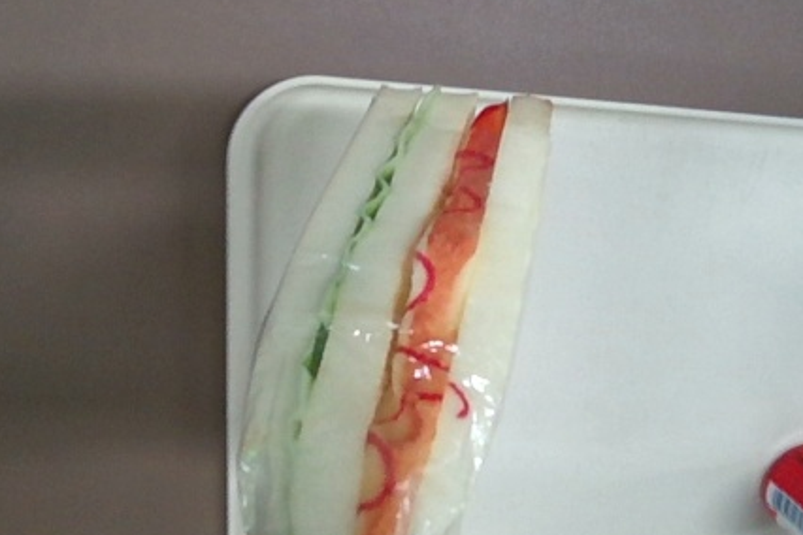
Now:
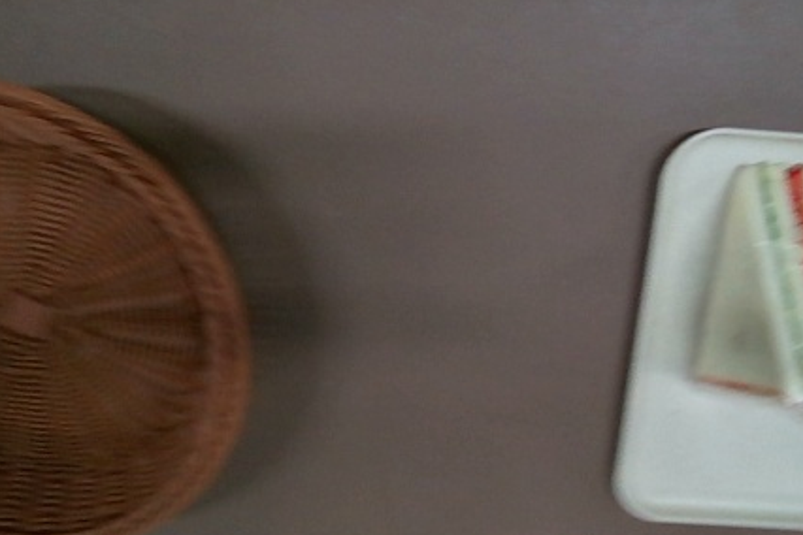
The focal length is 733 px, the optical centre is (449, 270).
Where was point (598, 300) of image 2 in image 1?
[165, 333]
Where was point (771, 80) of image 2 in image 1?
[391, 1]
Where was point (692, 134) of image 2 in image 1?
[275, 82]
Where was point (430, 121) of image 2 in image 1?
out of view
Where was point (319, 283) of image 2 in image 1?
out of view
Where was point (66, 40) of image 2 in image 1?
out of view
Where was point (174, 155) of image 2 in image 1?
out of view
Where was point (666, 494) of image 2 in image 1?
out of view
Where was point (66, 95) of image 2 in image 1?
out of view
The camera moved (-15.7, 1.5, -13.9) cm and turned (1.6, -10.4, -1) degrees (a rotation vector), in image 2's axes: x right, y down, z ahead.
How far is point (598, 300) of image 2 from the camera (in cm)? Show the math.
Match in image 1: (165, 333)
Lens distortion: small
Corrected for the turn = (165, 333) rotated by (-1.6, 10.4, 1) degrees = (308, 346)
Parallax in x = 308 - 598 = -290 px
Pixels from centre = 308 - 449 = -141 px
Depth = (focal length × move right - pixels from centre × move ahead) / parallax = (733 × (-15.7) - (-141) × (-13.9)) / (-290) = (-11508.1 - 1959.9) / (-290) = -13468 / (-290) = 46.4 cm
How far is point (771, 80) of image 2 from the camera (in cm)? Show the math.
Match in image 1: (391, 1)
Lens distortion: small
Corrected for the turn = (391, 1) rotated by (-1.6, 10.4, 1) degrees = (529, 24)
Parallax in x = 529 - 771 = -242 px
Pixels from centre = 529 - 449 = 80 px
Depth = (focal length × move right - pixels from centre × move ahead) / parallax = (733 × (-15.7) - 80 × (-13.9)) / (-242) = (-11508.1 - (-1112)) / (-242) = -10396.1 / (-242) = 43.0 cm
